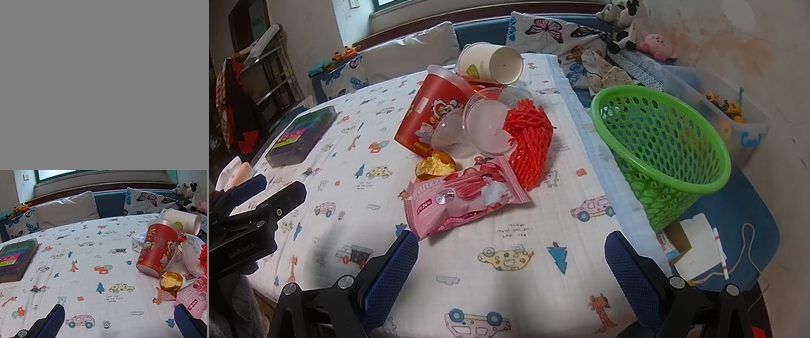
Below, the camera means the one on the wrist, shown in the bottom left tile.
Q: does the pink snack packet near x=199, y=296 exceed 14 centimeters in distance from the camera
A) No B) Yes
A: B
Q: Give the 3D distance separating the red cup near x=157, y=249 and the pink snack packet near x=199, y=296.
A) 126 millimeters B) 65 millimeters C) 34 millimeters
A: A
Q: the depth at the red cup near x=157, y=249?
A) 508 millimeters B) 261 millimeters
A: B
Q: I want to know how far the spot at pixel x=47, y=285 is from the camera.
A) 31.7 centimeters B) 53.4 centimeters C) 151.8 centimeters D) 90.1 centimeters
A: A
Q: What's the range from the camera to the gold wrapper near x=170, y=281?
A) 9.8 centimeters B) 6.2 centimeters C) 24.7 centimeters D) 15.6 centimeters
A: C
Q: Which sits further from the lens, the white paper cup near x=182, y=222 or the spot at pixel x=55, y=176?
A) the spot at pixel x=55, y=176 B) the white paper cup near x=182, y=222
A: A
